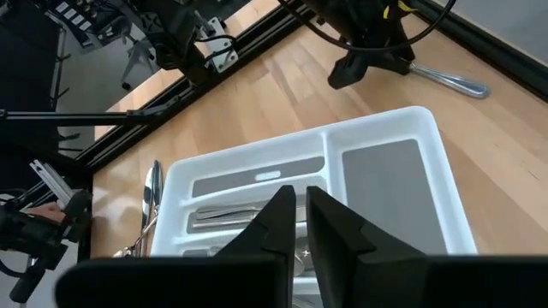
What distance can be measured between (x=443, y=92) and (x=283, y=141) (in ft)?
0.72

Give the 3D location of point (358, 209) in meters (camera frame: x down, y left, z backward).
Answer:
(0.067, -0.106, -0.345)

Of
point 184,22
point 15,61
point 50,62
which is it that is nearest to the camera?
point 184,22

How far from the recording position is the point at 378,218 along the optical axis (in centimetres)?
33.0

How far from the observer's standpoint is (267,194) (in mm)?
393

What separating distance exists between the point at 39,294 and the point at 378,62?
72.9 cm

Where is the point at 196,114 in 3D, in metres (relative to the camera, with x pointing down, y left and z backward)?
(-0.082, 0.155, -0.566)

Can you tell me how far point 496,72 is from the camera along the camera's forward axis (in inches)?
13.57

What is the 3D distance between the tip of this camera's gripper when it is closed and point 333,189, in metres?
0.23

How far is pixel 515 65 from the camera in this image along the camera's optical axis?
32.8cm

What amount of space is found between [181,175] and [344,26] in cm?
33.1

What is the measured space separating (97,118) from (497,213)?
0.64 meters

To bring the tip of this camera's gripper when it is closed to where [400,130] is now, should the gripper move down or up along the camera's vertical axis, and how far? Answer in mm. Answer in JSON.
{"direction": "up", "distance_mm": 49}

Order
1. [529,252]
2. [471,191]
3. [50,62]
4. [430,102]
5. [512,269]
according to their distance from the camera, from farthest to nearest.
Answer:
[50,62], [430,102], [471,191], [529,252], [512,269]

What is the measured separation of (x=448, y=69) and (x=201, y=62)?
1.382 feet

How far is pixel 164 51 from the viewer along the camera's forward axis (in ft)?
1.61

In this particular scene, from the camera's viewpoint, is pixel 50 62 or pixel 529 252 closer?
pixel 529 252

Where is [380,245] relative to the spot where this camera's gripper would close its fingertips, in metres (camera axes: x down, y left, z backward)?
(0.002, -0.014, 0.047)

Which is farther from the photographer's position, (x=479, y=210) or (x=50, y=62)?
(x=50, y=62)

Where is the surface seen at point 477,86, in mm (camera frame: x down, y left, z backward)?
(-85, -255, -345)

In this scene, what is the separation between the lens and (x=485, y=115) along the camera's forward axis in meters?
0.33

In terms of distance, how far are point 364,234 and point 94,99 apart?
3.09 meters

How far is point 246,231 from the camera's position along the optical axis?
0.07 metres

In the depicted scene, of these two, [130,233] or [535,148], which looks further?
[130,233]

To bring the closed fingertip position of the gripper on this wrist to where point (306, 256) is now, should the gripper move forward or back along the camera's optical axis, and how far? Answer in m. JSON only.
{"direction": "forward", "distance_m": 0.206}

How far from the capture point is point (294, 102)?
0.47 metres

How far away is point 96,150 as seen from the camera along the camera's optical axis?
637 mm
